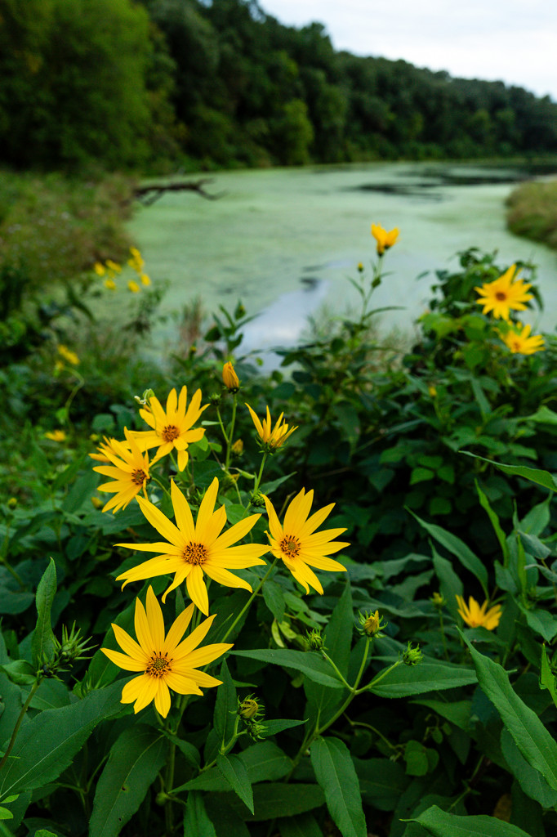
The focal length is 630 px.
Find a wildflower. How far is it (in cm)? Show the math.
Position in the image: (197, 548)
Opposite edges: (118, 544), (267, 549)
Size in the image = √((267 - 118)² + (549 - 544)²) = 149 px
Real size ≈ 7.3 cm
Depth = focal length × real size / size in the image = 630 × 7.3 / 149 = 30.9 cm
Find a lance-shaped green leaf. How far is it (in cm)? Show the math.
Position in the image: (296, 663)
Opposite edges: (232, 651), (341, 683)
Size in the image = √((341 - 232)² + (683 - 651)²) = 114 px
Real size ≈ 6.5 cm
Depth = focal length × real size / size in the image = 630 × 6.5 / 114 = 35.9 cm
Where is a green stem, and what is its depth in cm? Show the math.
Position in the image: (249, 600)
Opposite edges: (222, 641), (278, 558)
Size in the image = √((278 - 222)² + (641 - 558)²) = 100 px
Real size ≈ 5.3 cm
Depth = focal length × real size / size in the image = 630 × 5.3 / 100 = 33.4 cm
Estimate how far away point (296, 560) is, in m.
0.318
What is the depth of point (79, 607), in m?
0.506
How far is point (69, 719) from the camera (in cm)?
33.1
